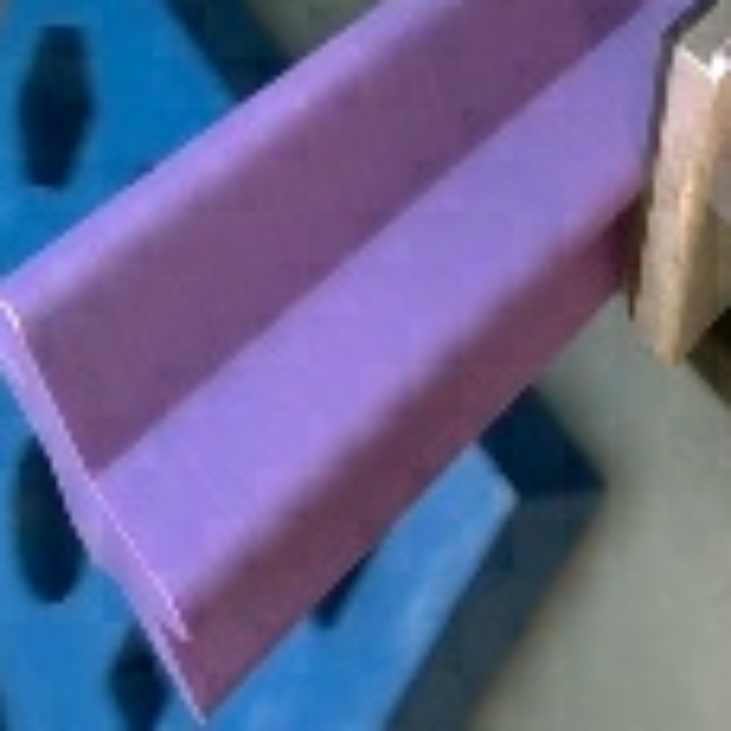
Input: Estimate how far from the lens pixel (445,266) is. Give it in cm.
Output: In this image, the depth of pixel (445,266) is roughly 11.8 cm.
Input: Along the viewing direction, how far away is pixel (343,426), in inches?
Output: From the viewpoint of this photo, pixel (343,426) is 4.3 in away.
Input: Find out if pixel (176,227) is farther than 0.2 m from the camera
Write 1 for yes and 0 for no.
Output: 0
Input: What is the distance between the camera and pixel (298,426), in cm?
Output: The depth of pixel (298,426) is 10.9 cm.
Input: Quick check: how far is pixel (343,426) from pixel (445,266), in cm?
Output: The vector from pixel (343,426) to pixel (445,266) has a length of 2.0 cm.
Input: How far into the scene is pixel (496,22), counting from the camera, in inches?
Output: The camera sees pixel (496,22) at a depth of 5.0 in.
